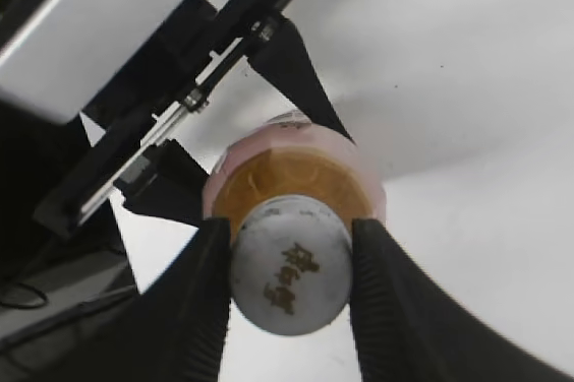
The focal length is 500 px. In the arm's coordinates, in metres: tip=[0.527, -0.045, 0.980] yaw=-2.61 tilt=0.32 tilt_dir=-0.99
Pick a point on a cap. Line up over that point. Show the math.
Cap: at (290, 266)
Where the gripper would land: (292, 257)
Error right in the image ≈ 0.000 m
Error up in the image ≈ 0.006 m
Image right, in the arm's axes = (cos(yaw), sin(yaw)) = (cos(-2.61), sin(-2.61)) = (-0.862, -0.507)
Image up, in the arm's axes = (-sin(yaw), cos(yaw)) = (0.507, -0.862)
Move = error right * image right + error up * image up = 0.000 * (-0.862, -0.507) + 0.006 * (0.507, -0.862) = (0.003, -0.005) m
Goal = tip + move = (0.527, -0.045) + (0.003, -0.005) = (0.530, -0.050) m
Length of the move = sqrt(0.003^2 + (-0.005)^2) = 0.006 m
Already lined up (within 0.02 m)? 0.006 < 0.02, so yes
